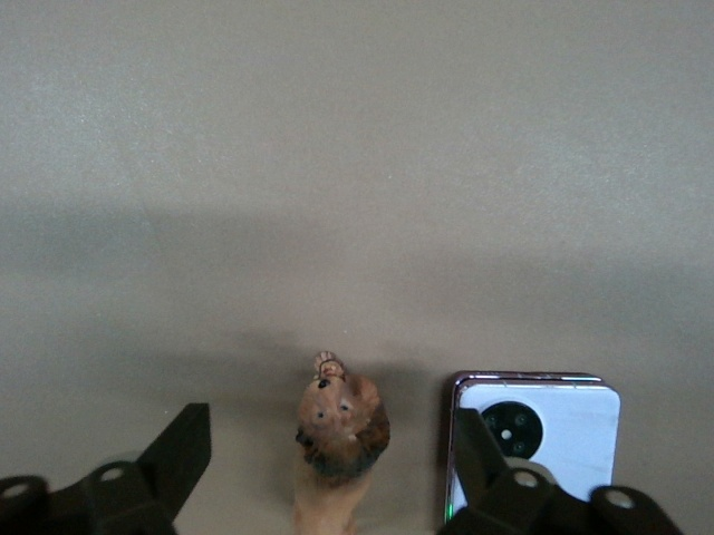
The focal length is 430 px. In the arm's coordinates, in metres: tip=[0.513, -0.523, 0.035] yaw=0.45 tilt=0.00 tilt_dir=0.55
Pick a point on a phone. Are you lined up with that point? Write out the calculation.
Phone: at (547, 429)
Where the gripper would land: (333, 435)
Offset right in the image ≈ 0.093 m
Offset up in the image ≈ -0.013 m
Image right, in the arm's axes = (cos(yaw), sin(yaw)) = (cos(0.45), sin(0.45)) = (0.900, 0.435)
Image up, in the arm's axes = (-sin(yaw), cos(yaw)) = (-0.435, 0.900)
Move = offset right * image right + offset up * image up = 0.093 * (0.900, 0.435) + (-0.013) * (-0.435, 0.900) = (0.089, 0.029) m
New position = tip + move = (0.513, -0.523) + (0.089, 0.029) = (0.602, -0.494) m
Length of the move = sqrt(0.089^2 + 0.029^2) = 0.094 m
Lined up (within 0.02 m)? 0.094 >= 0.02, so no
